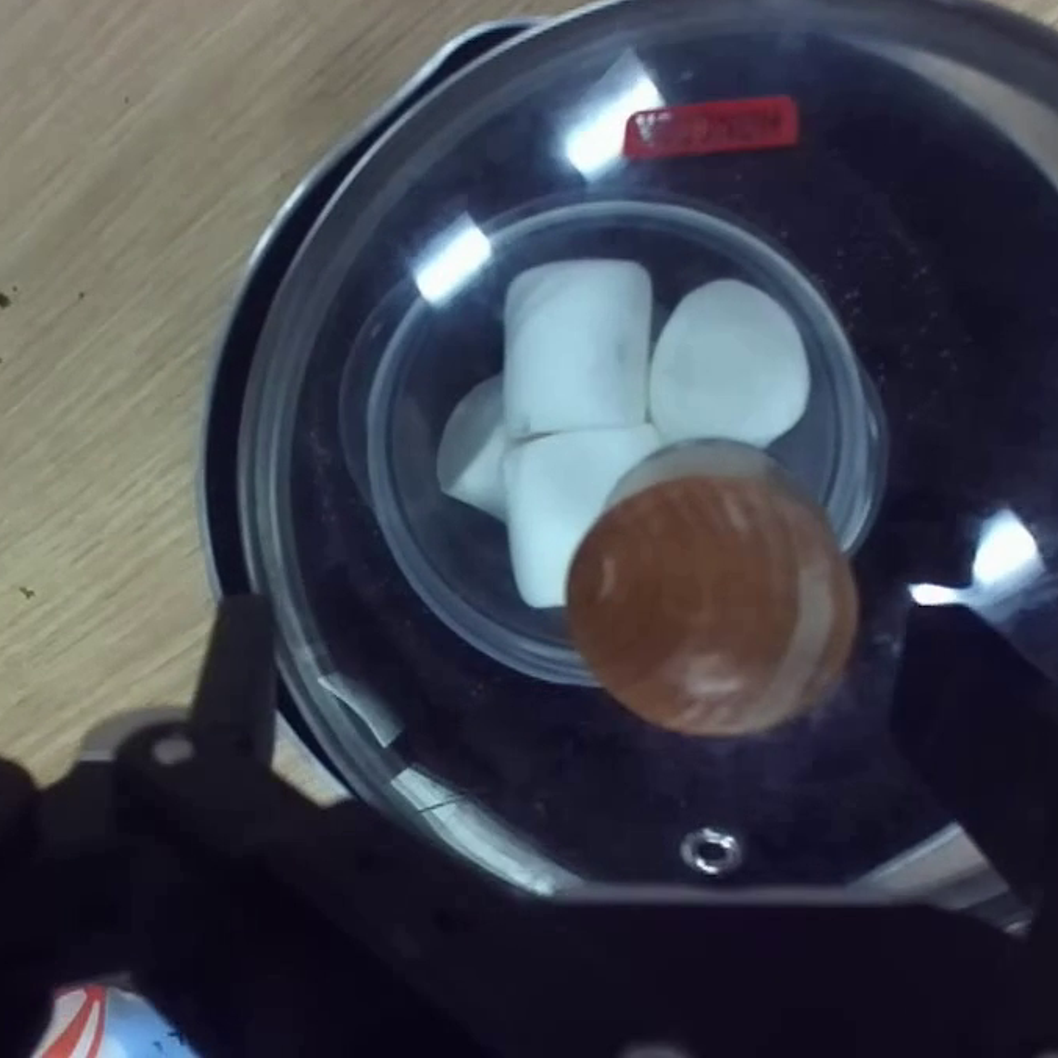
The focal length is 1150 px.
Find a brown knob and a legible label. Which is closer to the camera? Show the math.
Brown knob: at (759, 653), depth ≈ 15.2 cm
Legible label: at (731, 124), depth ≈ 18.0 cm
Comparison: 15.2 < 18.0
Answer: brown knob
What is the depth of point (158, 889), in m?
0.114
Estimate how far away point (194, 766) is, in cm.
11.2
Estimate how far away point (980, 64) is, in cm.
16.8
